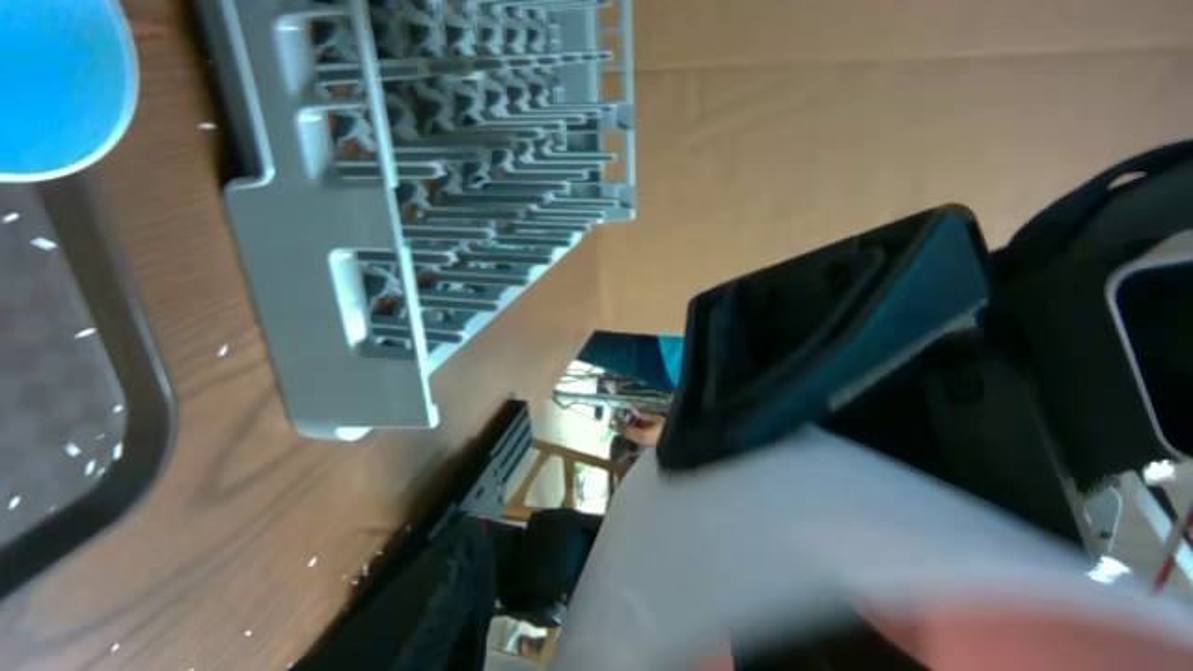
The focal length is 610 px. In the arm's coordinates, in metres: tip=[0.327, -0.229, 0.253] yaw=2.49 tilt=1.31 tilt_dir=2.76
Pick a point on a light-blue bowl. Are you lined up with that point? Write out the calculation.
Light-blue bowl: pixel (68, 53)
Where the gripper would land, going straight down: left of the picture
Error right in the picture: about 0.059 m
Error up in the picture: about 0.099 m
Picture right, in the arm's axes = (cos(yaw), sin(yaw)) = (cos(2.49), sin(2.49)) = (-0.795, 0.606)
Picture up, in the arm's axes = (-sin(yaw), cos(yaw)) = (-0.606, -0.795)
Move = error right * picture right + error up * picture up = 0.059 * (-0.795, 0.606) + 0.099 * (-0.606, -0.795) = (-0.107, -0.043) m
Goal = tip + move = (0.327, -0.229) + (-0.107, -0.043) = (0.220, -0.272) m
Length of the move = sqrt((-0.107)^2 + (-0.043)^2) = 0.115 m
Lined up (within 0.02 m)? 0.115 >= 0.02, so no
